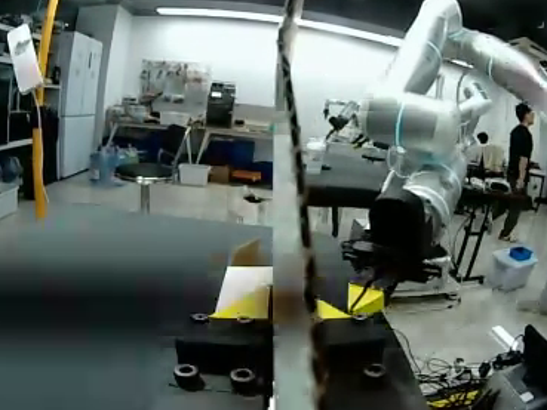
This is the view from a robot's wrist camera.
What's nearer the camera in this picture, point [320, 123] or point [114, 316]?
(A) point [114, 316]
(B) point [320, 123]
(A)

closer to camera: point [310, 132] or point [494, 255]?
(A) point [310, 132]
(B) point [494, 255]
(B)

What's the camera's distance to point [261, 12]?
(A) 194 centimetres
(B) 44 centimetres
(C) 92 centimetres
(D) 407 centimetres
(D)

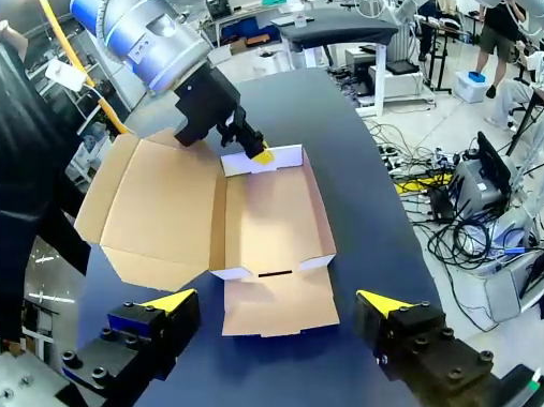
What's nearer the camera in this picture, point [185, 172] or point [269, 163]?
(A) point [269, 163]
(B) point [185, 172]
(B)

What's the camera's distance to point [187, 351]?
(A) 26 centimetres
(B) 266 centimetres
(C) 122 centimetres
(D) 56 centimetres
(A)

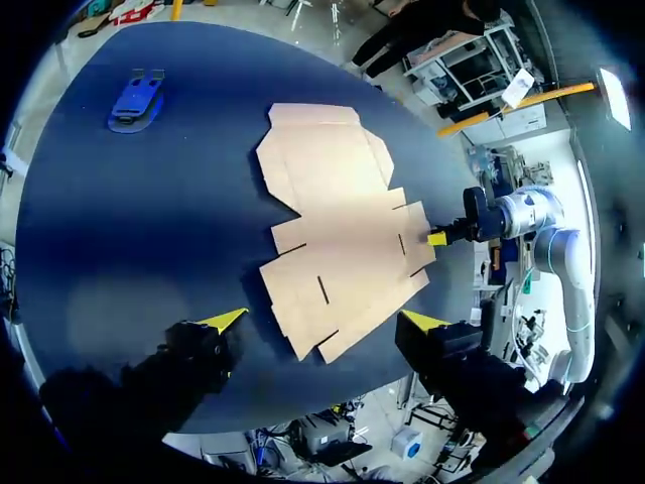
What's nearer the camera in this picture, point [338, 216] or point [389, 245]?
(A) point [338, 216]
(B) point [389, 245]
(A)

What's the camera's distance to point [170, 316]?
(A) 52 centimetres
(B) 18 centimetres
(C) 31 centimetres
(B)

